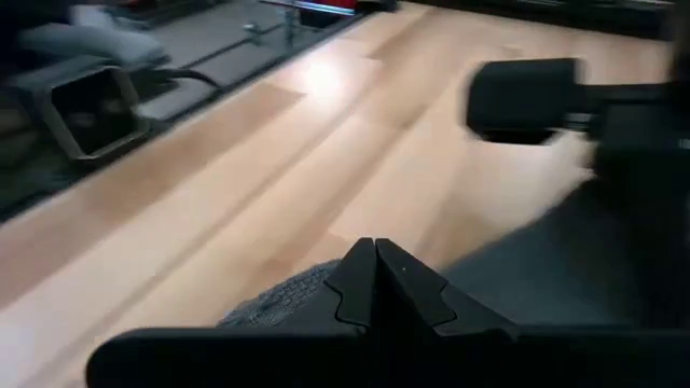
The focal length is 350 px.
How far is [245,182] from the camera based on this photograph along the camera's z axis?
19.4 cm

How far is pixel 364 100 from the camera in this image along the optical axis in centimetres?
26.7

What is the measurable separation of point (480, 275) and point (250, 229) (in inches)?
4.21

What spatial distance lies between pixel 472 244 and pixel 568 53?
0.950 ft

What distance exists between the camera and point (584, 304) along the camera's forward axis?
0.455 feet

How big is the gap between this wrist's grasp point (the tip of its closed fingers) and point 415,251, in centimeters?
5.7

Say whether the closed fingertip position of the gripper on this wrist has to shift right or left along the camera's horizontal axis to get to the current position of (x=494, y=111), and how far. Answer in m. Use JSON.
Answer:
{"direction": "right", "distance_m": 0.051}

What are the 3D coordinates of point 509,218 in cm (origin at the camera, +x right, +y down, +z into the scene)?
(8.4, 1.2, 17.9)

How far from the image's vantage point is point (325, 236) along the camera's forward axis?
0.548 feet

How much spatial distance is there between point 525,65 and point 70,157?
0.233m

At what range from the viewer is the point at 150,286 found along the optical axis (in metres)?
0.144

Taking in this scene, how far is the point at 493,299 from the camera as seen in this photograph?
0.141m

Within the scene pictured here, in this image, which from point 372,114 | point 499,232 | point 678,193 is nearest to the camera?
point 678,193

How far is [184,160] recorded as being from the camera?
0.207 m

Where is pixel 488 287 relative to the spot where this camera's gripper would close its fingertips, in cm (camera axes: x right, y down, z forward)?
(4.9, 2.0, 3.6)

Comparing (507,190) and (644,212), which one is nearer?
(644,212)

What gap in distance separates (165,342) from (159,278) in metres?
0.130

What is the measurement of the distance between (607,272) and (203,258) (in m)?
0.177

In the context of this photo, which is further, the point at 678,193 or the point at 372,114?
the point at 372,114

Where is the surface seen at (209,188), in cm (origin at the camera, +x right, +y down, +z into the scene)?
(-7.3, -0.4, 18.9)

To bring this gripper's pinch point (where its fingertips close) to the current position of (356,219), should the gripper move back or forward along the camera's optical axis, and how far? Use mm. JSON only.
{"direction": "forward", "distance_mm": 66}

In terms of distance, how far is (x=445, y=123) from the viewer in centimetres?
24.6

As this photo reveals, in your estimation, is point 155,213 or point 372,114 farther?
point 372,114

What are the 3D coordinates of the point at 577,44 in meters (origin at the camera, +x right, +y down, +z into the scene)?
(0.243, -0.158, 0.361)

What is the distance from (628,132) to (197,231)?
184 millimetres

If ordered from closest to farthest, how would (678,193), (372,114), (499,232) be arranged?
(678,193) < (499,232) < (372,114)

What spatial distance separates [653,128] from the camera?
0.125 m
